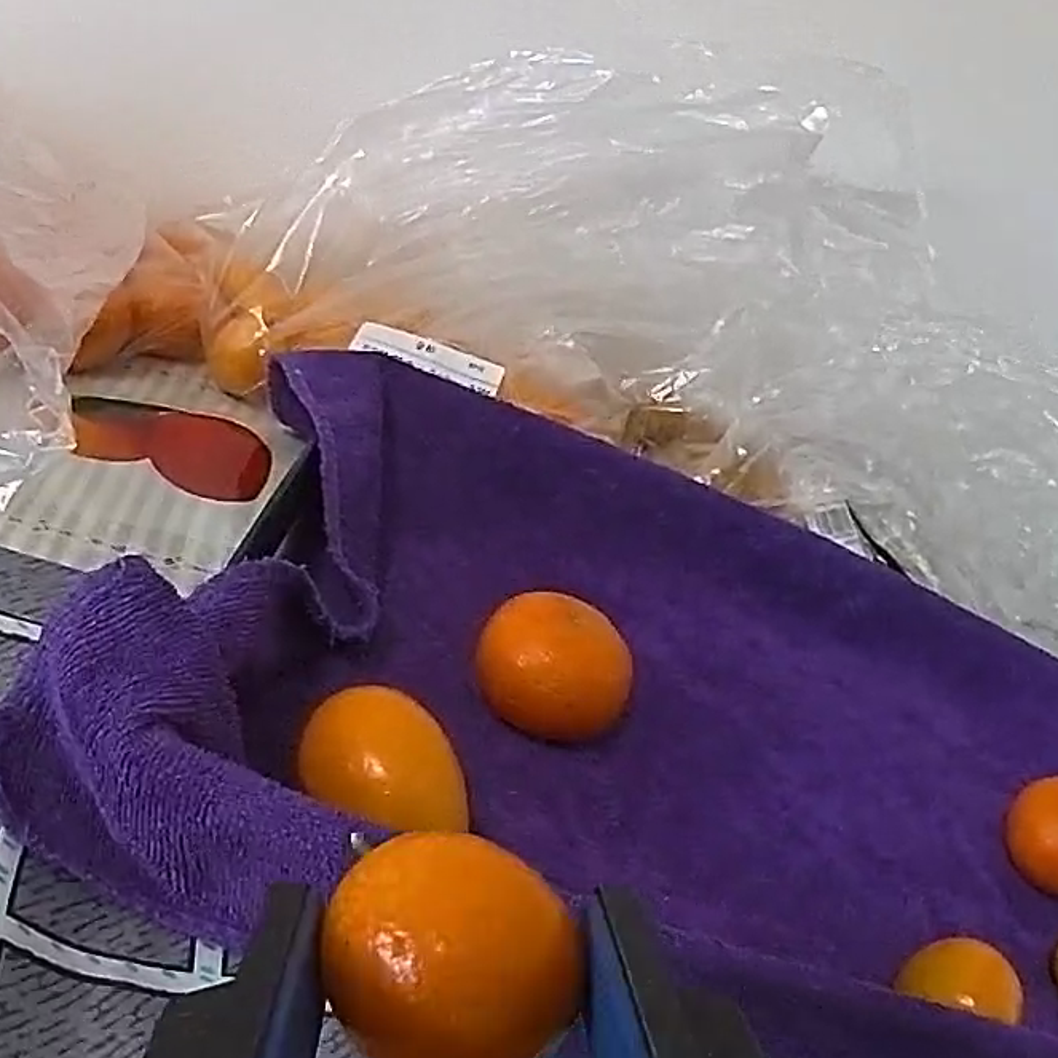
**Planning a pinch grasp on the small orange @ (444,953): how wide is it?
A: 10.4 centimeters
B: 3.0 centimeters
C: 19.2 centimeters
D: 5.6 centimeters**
B: 3.0 centimeters

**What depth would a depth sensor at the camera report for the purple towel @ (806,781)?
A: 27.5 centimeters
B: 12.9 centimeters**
A: 27.5 centimeters

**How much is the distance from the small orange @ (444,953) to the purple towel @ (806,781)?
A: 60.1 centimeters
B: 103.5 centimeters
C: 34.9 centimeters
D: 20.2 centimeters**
D: 20.2 centimeters

